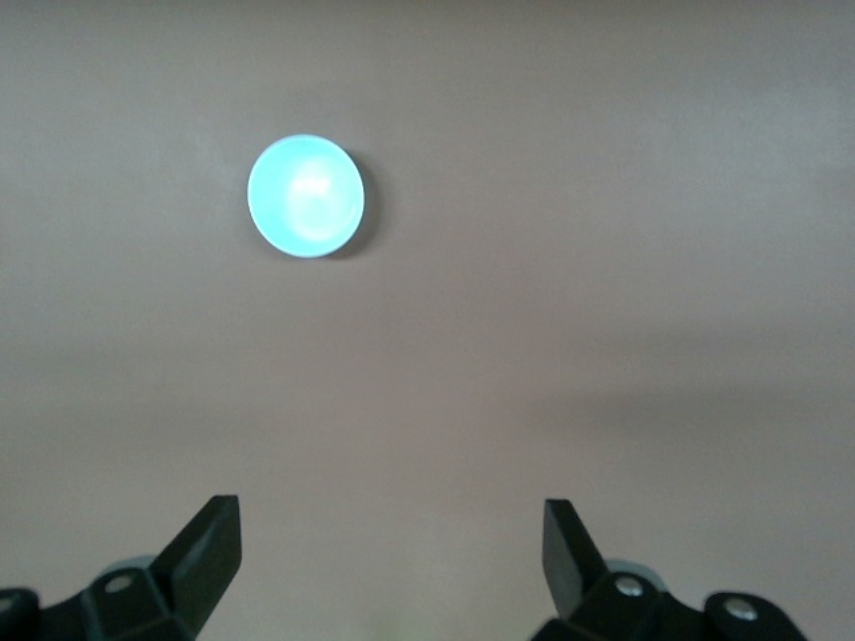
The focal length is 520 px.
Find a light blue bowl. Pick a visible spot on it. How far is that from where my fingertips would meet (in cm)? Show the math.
Where the fingertips would meet: pixel (396, 510), depth ≈ 16.4 cm
Light blue bowl: pixel (303, 190), depth ≈ 55.7 cm
Ahead = object depth - fingertip depth = 55.7 - 16.4 = 39.3 cm
Right of the fingertips ≈ -12.6 cm
Down from the fingertips ≈ -20.3 cm
Straight-line distance = sqrt(ahead^2 + right^2 + down^2) = sqrt(39.3^2 + (-12.6)^2 + (-20.3)^2) = 46.0 cm
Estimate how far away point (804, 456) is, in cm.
59.9
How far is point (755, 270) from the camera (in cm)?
56.3
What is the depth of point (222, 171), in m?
0.57
